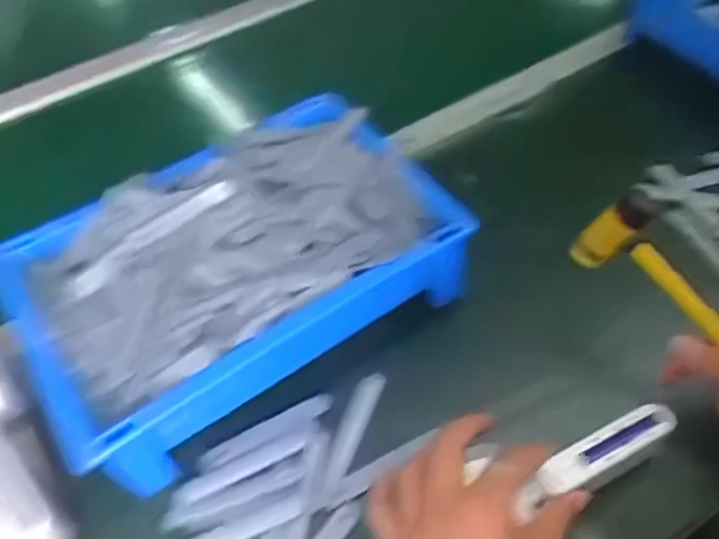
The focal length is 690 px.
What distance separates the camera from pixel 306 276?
0.50m

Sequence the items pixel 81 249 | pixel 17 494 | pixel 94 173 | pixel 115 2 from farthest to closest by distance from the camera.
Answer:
1. pixel 115 2
2. pixel 94 173
3. pixel 81 249
4. pixel 17 494

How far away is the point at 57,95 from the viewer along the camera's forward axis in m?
0.95

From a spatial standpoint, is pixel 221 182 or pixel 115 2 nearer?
pixel 221 182

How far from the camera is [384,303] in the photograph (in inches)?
20.48

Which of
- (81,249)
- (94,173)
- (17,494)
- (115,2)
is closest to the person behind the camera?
(17,494)

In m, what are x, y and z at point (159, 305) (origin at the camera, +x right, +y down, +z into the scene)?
(-0.137, 0.025, 0.485)

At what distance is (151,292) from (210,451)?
121 mm

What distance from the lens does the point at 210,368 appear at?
457mm

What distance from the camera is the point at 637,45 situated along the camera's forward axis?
0.73m

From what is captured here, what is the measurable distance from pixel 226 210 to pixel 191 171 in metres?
0.06

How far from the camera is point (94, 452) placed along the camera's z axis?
0.42m

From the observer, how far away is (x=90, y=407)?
0.45 meters

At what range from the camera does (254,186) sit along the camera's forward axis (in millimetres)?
545

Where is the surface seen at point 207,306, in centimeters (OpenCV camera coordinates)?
(-10.5, 2.6, 48.7)

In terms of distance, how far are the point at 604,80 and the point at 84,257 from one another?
0.54 meters

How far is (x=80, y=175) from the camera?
1098mm

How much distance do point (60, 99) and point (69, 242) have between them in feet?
1.63

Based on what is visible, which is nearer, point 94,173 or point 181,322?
point 181,322

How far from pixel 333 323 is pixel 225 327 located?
0.08m

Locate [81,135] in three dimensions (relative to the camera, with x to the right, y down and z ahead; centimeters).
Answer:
(-40.2, -19.4, 102.9)
